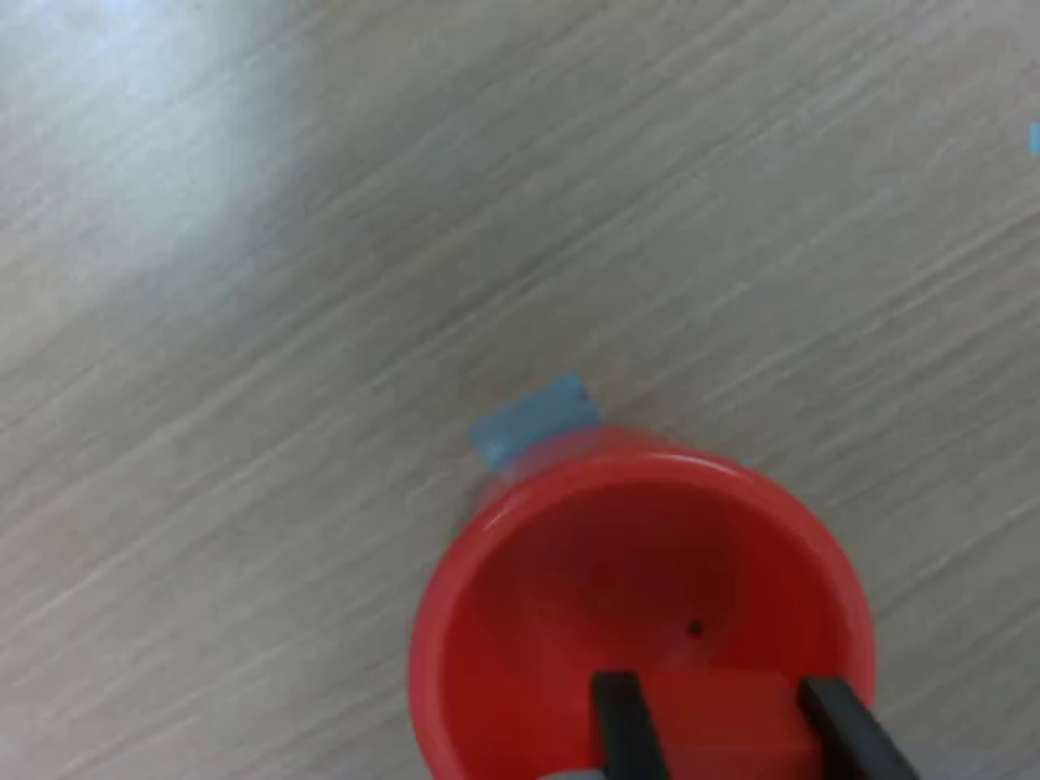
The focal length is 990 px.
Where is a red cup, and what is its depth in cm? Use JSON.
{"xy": [623, 548], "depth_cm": 26.9}
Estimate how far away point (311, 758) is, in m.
0.282
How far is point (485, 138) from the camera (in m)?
0.258
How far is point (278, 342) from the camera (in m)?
0.264
